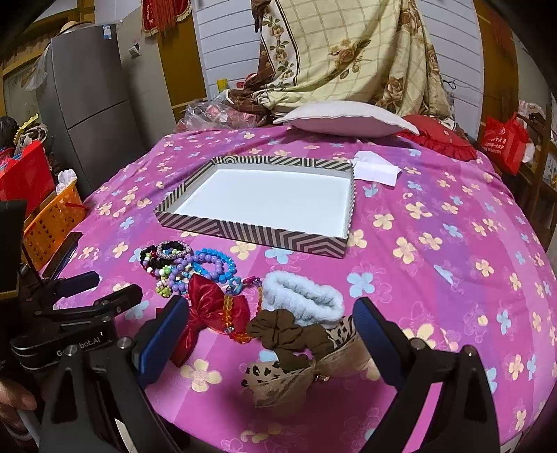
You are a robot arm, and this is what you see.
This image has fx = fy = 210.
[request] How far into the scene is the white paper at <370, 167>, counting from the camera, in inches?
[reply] 16.4 inches
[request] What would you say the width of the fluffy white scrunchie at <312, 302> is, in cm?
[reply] 4.1 centimetres
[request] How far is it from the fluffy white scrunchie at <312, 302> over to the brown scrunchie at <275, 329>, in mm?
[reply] 42 millimetres
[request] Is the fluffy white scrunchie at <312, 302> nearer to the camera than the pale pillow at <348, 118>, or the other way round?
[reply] the fluffy white scrunchie
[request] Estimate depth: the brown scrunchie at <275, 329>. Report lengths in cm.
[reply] 18.2 centimetres
